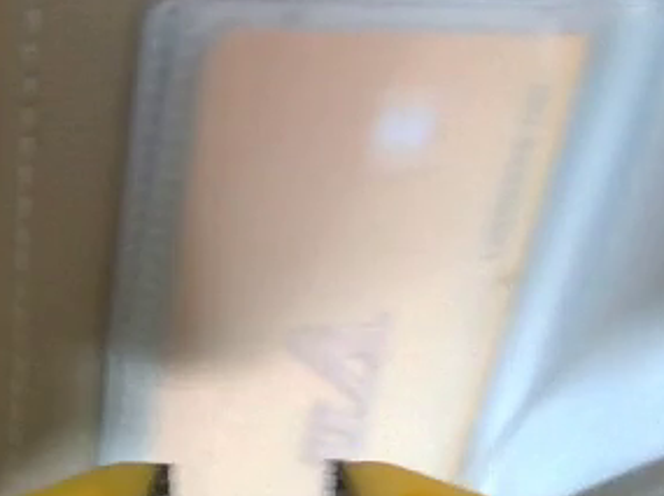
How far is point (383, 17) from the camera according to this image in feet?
0.315

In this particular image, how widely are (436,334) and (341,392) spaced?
1.6 cm

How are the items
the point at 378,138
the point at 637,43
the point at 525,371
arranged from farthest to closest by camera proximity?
the point at 525,371
the point at 637,43
the point at 378,138

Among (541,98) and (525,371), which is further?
(525,371)

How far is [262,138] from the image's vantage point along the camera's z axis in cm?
9.4

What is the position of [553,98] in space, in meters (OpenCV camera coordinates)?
(0.028, -0.019, 0.119)

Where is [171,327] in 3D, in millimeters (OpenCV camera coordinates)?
(-17, 8, 98)

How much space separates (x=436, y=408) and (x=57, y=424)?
0.058 metres

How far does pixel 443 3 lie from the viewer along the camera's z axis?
10.1cm

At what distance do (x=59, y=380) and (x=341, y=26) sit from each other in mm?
47

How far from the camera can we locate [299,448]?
0.391ft

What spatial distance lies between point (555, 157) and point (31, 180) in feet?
0.236

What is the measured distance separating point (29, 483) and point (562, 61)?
3.17 inches

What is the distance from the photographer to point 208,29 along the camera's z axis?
8.5 cm

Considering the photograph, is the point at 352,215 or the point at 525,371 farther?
the point at 525,371

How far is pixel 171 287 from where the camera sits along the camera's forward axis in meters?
0.095

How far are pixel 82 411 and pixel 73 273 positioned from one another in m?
0.017

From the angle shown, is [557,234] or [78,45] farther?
[557,234]

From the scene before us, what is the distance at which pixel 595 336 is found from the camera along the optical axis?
156mm

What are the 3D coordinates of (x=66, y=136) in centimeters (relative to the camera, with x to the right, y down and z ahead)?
(-2.5, -1.0, 8.2)

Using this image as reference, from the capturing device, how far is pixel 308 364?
0.113 metres

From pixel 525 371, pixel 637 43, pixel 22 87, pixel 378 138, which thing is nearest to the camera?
pixel 22 87

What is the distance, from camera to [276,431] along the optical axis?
0.377ft
